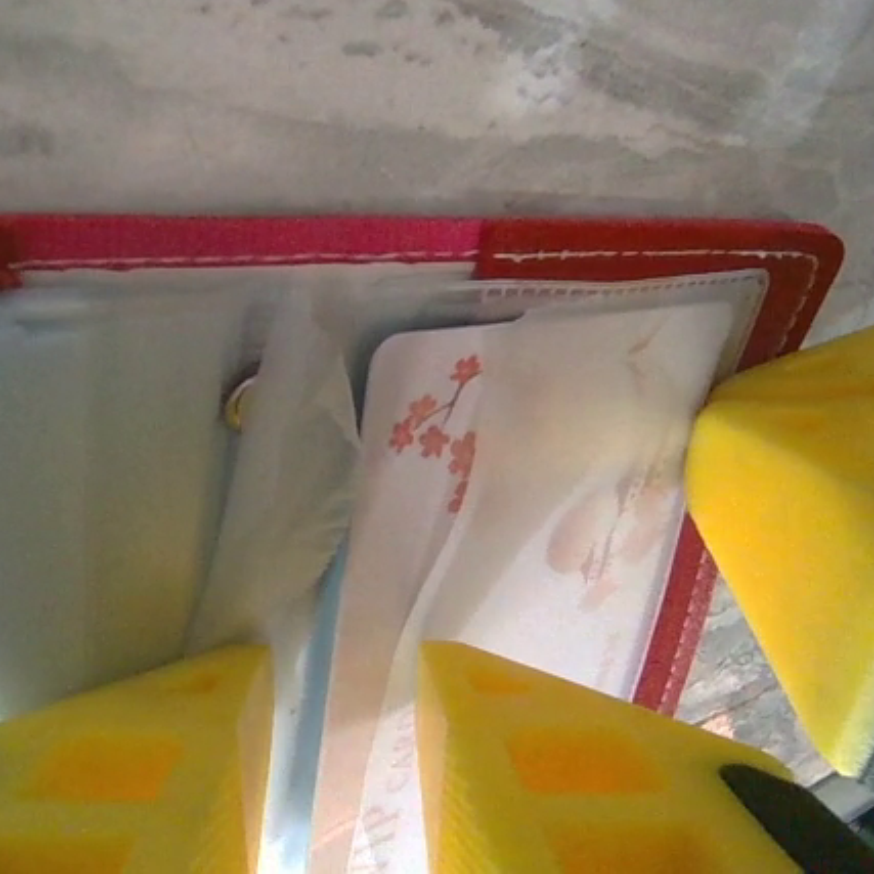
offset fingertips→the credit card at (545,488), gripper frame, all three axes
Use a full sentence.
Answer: My fingers reach the credit card at (545,488) once I move 1 in right, 1 in up and 1 in forward.
